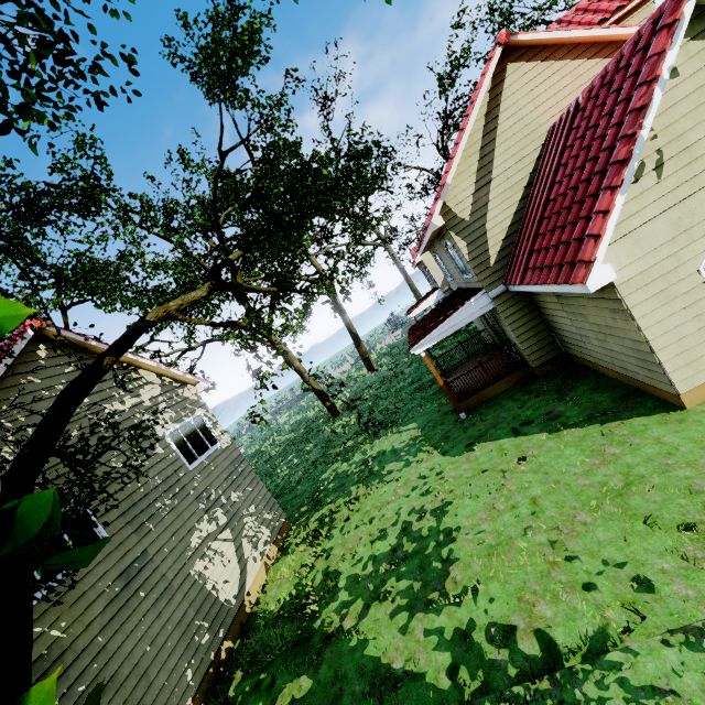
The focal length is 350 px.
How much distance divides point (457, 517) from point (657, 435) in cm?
432

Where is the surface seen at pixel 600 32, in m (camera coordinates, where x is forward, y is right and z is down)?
(9.85, 6.94, -8.94)

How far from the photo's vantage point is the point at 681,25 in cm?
564

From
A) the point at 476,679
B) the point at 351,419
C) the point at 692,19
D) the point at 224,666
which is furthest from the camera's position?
the point at 351,419

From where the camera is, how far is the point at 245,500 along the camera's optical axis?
12.0 meters

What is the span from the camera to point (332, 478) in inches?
597

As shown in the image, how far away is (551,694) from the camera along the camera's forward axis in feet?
14.0

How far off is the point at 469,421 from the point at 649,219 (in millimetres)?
7638

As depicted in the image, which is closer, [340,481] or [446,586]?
[446,586]

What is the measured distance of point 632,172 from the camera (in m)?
6.09

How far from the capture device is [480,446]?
10320mm

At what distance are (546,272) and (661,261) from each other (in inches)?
81.6

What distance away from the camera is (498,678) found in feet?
15.7

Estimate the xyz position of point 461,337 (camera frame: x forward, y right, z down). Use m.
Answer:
(24.59, 7.57, -1.04)

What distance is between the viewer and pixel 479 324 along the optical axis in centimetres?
1814

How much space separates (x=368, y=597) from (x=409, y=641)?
156 centimetres

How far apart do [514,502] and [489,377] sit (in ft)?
19.7

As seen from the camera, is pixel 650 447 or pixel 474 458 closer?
pixel 650 447

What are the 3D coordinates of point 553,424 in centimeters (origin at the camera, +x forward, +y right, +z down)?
(915, 522, 187)

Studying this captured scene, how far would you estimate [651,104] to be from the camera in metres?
5.88

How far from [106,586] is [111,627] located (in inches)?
29.4

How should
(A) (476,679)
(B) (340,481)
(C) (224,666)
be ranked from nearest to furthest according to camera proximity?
(A) (476,679) < (C) (224,666) < (B) (340,481)

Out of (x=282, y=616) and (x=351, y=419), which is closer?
(x=282, y=616)
